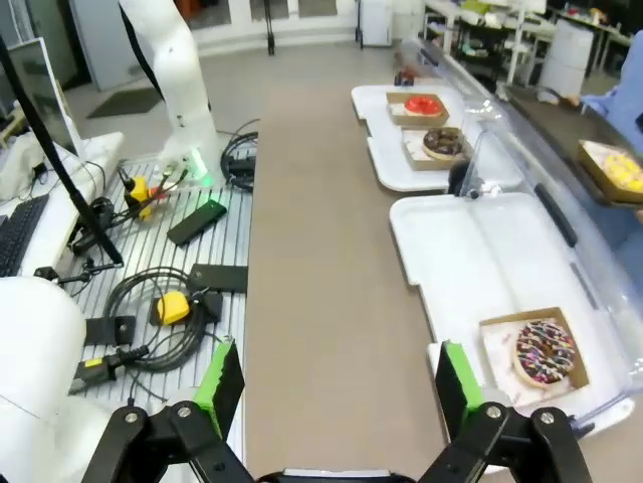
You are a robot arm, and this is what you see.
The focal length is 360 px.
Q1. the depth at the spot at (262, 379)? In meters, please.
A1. Roughly 0.449 m.

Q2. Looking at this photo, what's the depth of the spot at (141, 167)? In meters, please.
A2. Roughly 1.012 m from the viewpoint.

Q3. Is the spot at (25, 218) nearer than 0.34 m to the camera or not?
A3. nope

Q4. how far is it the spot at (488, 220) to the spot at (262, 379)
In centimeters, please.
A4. ~46.9 cm

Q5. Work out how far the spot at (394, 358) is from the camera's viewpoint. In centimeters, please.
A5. 46.2 cm from the camera.

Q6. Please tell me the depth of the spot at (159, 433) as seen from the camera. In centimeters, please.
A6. Around 8.5 cm.

